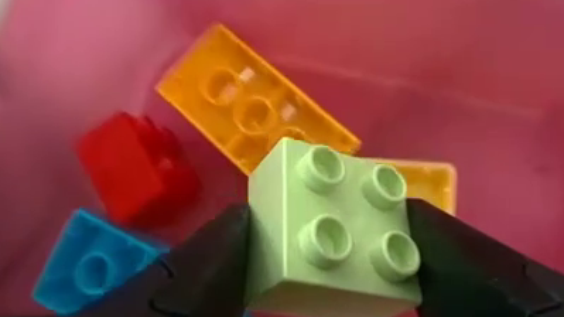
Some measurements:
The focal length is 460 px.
Query: Guess how far the point at (236, 64) is from the lens.
a: 15.6 centimeters
b: 26.0 centimeters
c: 9.4 centimeters
Result: a
Query: What's the distance to the point at (153, 200) from the camera position?
a: 14.6 centimeters
b: 22.3 centimeters
Result: a
Query: In this picture, how far from the camera is the point at (241, 62)?
a: 15.6 centimeters
b: 23.2 centimeters
Result: a
Query: What depth does the camera see the point at (482, 14) at?
a: 24.9 centimeters
b: 11.6 centimeters
c: 5.5 centimeters
Result: b
